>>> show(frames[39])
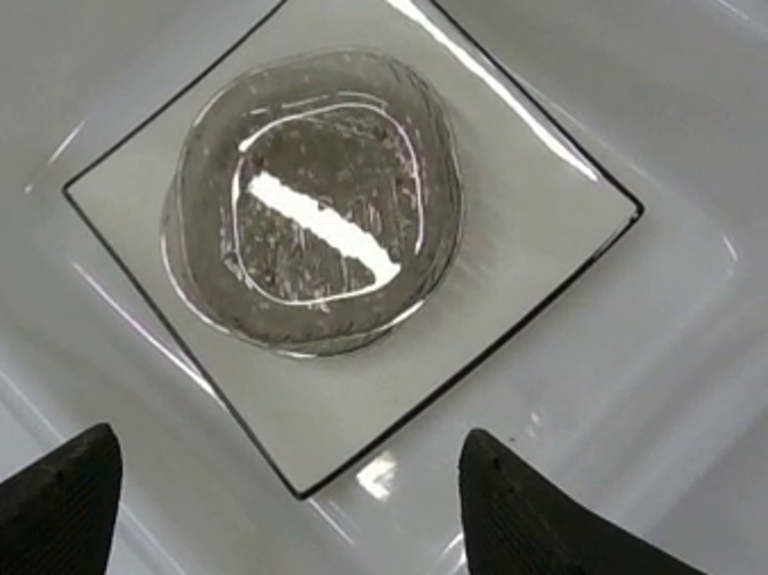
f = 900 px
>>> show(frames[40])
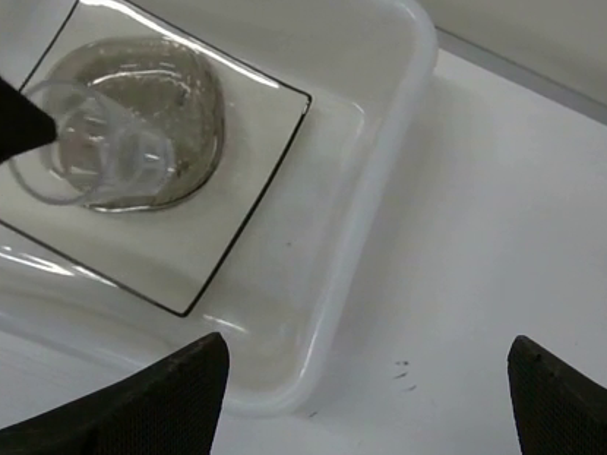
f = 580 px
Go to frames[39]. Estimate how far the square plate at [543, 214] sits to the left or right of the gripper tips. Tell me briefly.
I'd say 11.2cm to the right.
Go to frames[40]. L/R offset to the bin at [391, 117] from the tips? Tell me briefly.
That's 0.6cm to the right.
